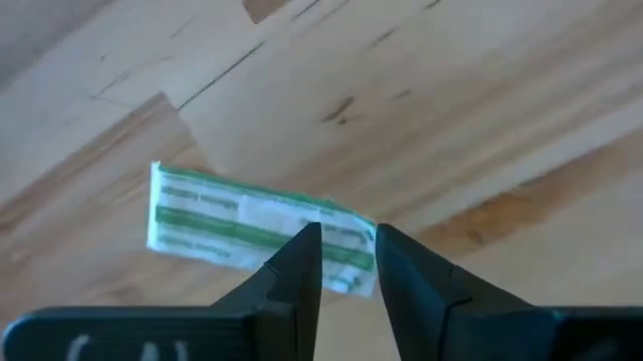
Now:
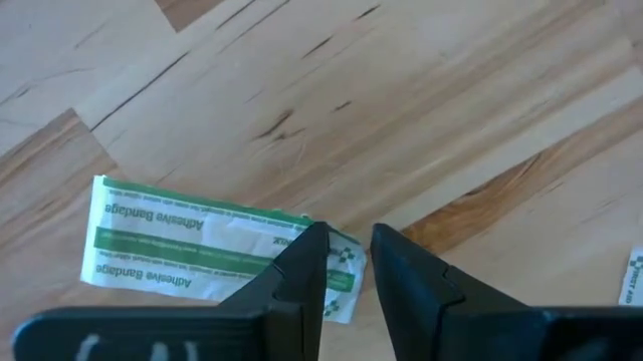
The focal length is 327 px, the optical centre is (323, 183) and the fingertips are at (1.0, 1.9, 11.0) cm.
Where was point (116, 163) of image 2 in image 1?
[195, 140]
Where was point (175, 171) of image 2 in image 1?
[245, 149]
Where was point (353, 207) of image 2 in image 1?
[405, 192]
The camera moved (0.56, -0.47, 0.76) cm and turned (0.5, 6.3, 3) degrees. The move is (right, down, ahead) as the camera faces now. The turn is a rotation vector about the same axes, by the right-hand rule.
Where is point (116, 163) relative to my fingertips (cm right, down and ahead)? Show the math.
Match in image 1: (195, 140)
Lens distortion: small
With the camera's turn undone = (195, 140) rotated by (-0.5, -6.3, -3) degrees = (150, 149)
Parallax in x = 150 - 116 = 34 px
Pixels from centre = 150 - 323 = -173 px
Depth = (focal length * move right - pixels from centre * move ahead) / parallax = (327 * 0.56 - (-173) * 0.76) / 34 = (183.12 - (-131.48)) / 34 = 314.6 / 34 = 9.3 cm
Right of the camera = (x - centre x) * depth / focal length = (116 - 323) * 9.3 / 327 = -5.9 cm
Down from the camera = (y - centre y) * depth / focal length = (163 - 183) * 9.3 / 327 = -0.6 cm
Offset = (right, down, depth) - fingertips = (-5.9, -0.6, 9.3) - (1.0, 1.9, 11.0) = (-6.9, -2.5, -1.7) cm
Is that point where the fingertips would close? no
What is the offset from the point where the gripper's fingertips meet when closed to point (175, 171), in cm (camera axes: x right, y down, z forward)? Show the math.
Match in image 1: (245, 149)
Lens distortion: small
With the camera's turn undone = (245, 149) rotated by (-0.5, -6.3, -3) degrees = (204, 156)
Parallax in x = 204 - 175 = 29 px
Pixels from centre = 204 - 323 = -119 px
Depth = (focal length * move right - pixels from centre * move ahead) / parallax = (327 * 0.56 - (-119) * 0.76) / 29 = (183.12 - (-90.44)) / 29 = 273.56 / 29 = 9.4 cm
Right of the camera = (x - centre x) * depth / focal length = (175 - 323) * 9.4 / 327 = -4.3 cm
Down from the camera = (y - centre y) * depth / focal length = (171 - 183) * 9.4 / 327 = -0.3 cm
Offset = (right, down, depth) - fingertips = (-4.3, -0.3, 9.4) - (1.0, 1.9, 11.0) = (-5.3, -2.2, -1.6) cm
Is that point where the fingertips would close? no
